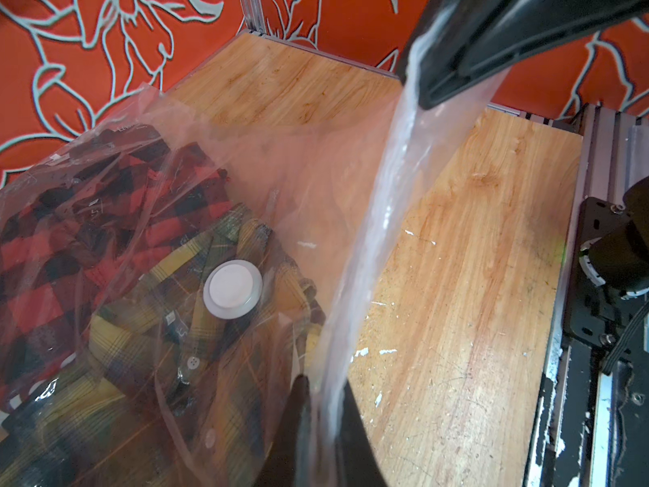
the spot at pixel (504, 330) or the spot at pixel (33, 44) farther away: The spot at pixel (33, 44).
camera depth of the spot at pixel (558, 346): 0.302m.
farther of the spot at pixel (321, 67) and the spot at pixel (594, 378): The spot at pixel (321, 67).
